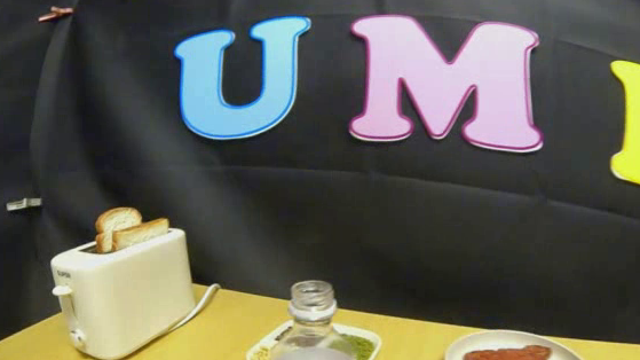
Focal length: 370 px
<question>Can you see whether the spot at pixel (583, 272) or the spot at pixel (89, 325) is farther from the camera?
(A) the spot at pixel (583, 272)
(B) the spot at pixel (89, 325)</question>
<answer>A</answer>
<question>how far away is the spot at pixel (373, 292) from the camera in this shot
(A) 59.6 inches
(B) 130.5 inches
(C) 27.2 inches</question>
<answer>C</answer>
<question>Relative to the camera, is the spot at pixel (408, 90) farther off than the spot at pixel (170, 255)?
(A) Yes
(B) No</question>
<answer>A</answer>
